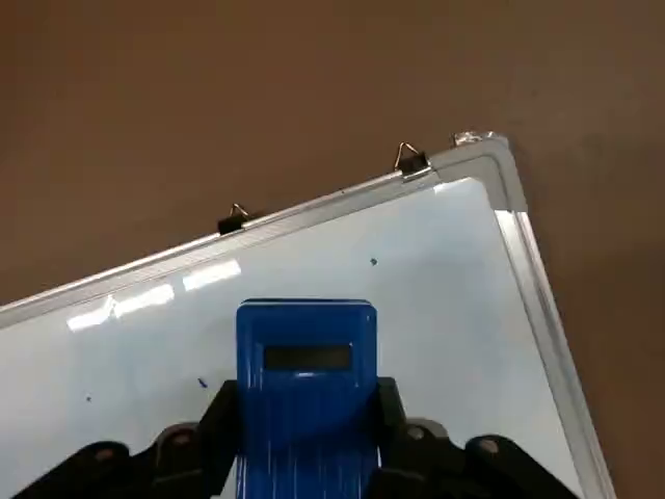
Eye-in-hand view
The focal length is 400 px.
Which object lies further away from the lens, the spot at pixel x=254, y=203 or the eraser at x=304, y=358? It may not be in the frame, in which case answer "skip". spot at pixel x=254, y=203
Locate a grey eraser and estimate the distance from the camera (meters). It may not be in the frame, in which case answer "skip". skip
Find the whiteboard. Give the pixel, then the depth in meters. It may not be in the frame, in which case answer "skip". x=446, y=261, 0.243 m
